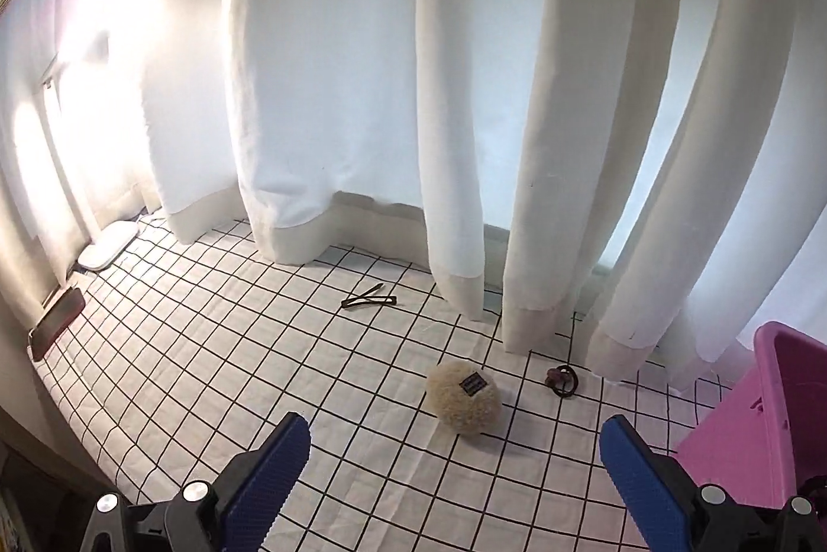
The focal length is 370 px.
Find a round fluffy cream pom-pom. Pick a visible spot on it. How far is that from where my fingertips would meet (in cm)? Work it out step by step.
Where the fingertips would meet: at (455, 409), depth ≈ 13.1 cm
Round fluffy cream pom-pom: at (465, 406), depth ≈ 32.1 cm
Forward = object depth - fingertip depth = 32.1 - 13.1 = 19.0 cm
Right of the fingertips ≈ 0.8 cm
Down from the fingertips ≈ 4.7 cm
Straight-line distance = √(forward² + right² + down²) = √(19.0² + 0.8² + 4.7²) = 19.6 cm
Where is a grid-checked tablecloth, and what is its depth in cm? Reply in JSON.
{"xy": [219, 369], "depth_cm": 35.8}
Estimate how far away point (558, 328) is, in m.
0.436
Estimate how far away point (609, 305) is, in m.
0.340
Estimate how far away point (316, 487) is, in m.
0.293
